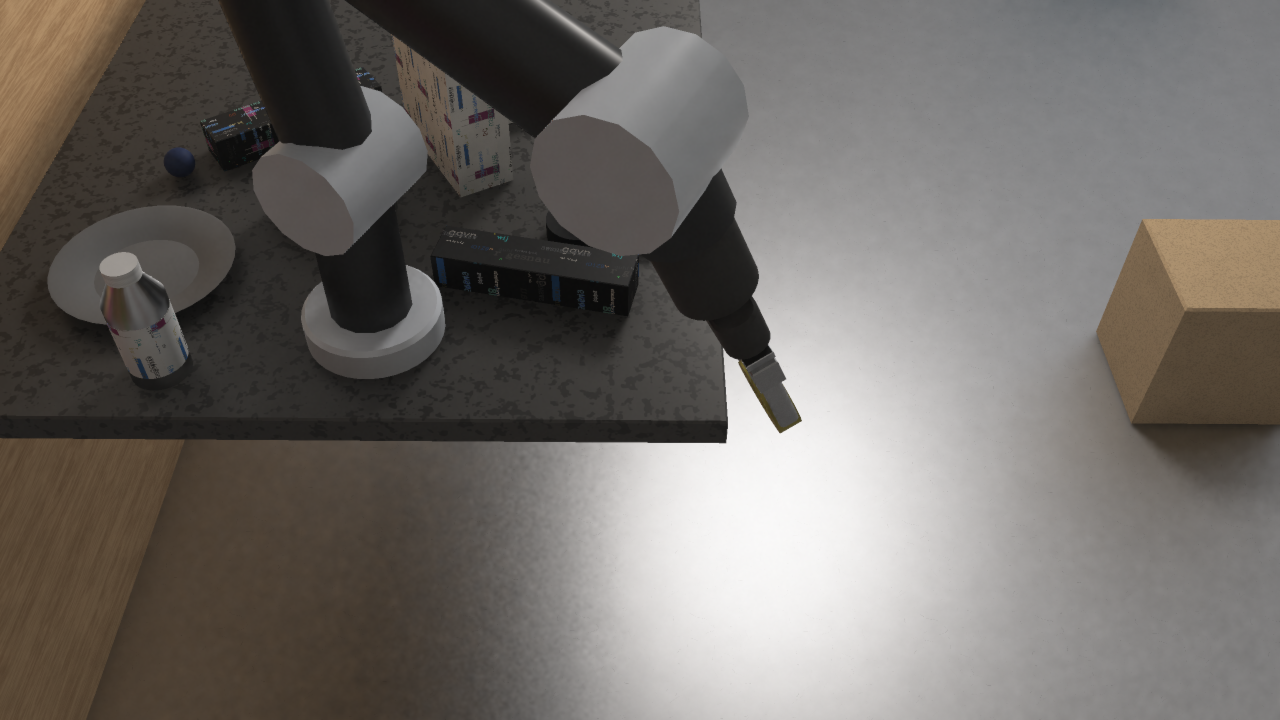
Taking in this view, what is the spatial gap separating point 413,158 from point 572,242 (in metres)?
0.235

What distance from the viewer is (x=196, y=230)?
3.799ft

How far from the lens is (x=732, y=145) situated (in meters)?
0.715

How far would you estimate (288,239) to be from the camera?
1.167m

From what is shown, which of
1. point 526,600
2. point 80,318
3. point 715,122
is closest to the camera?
point 715,122

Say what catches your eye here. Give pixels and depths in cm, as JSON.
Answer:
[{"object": "ball", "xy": [179, 162], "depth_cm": 121.3}, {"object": "box", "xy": [535, 270], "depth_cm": 108.0}]

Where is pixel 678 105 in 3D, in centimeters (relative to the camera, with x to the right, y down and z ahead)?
(2.2, -14.4, 65.9)

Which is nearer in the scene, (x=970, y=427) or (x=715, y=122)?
(x=715, y=122)

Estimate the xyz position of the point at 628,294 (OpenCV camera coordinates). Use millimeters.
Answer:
(-11, -60, 1075)

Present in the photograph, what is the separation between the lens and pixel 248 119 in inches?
48.93

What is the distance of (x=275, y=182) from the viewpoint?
35.69 inches

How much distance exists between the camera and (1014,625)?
1739 mm

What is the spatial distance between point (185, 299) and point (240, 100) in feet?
1.142

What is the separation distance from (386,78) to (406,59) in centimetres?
17.5

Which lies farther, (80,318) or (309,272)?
(309,272)

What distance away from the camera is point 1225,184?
2.487m

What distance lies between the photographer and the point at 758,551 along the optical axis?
182.6 cm

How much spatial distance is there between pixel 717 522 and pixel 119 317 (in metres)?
1.099
